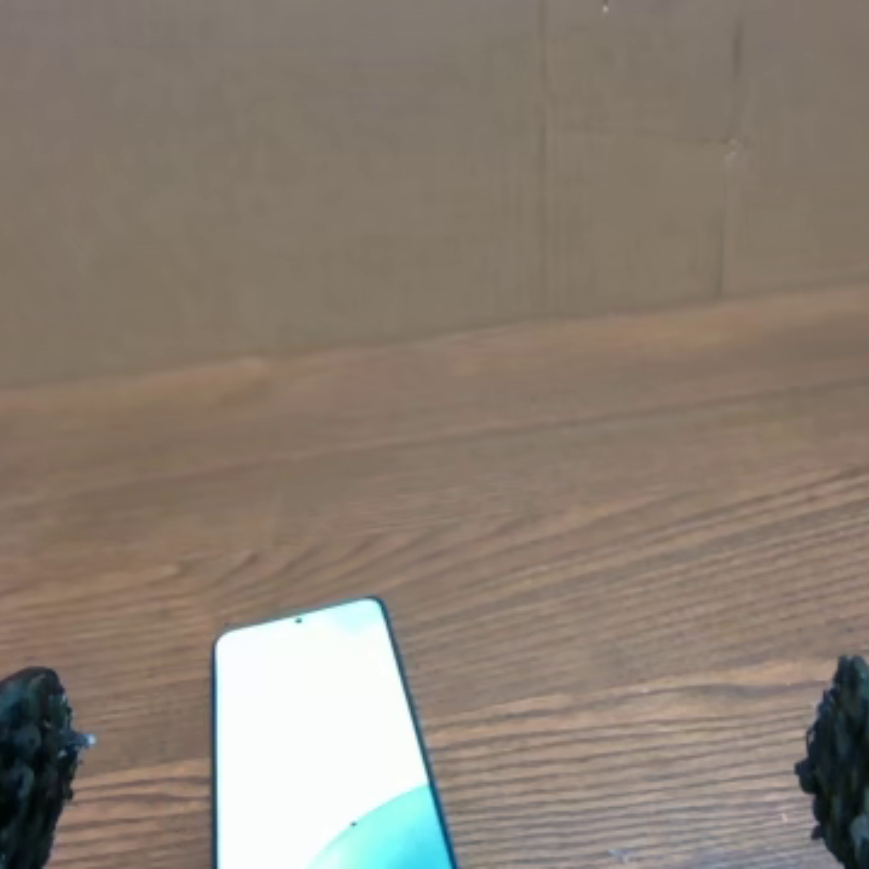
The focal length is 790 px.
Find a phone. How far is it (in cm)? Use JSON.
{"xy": [327, 805], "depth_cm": 26.2}
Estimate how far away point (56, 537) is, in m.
0.424
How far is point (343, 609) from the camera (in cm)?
34.4
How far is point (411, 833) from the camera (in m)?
0.251
